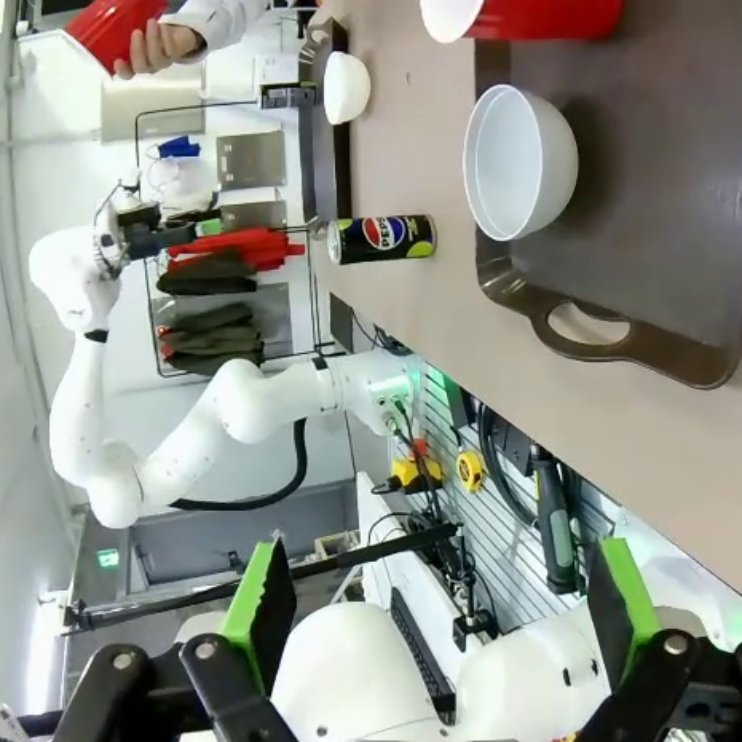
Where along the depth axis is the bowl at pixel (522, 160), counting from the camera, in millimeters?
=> Approximately 418 mm.
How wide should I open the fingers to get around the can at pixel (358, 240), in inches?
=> Approximately 1.9 in.
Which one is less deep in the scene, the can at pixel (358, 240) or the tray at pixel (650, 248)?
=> The tray.
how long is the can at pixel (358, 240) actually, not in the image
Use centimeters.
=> Approximately 12.1 cm.
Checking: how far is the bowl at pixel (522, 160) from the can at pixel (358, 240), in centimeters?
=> Approximately 24.5 cm.
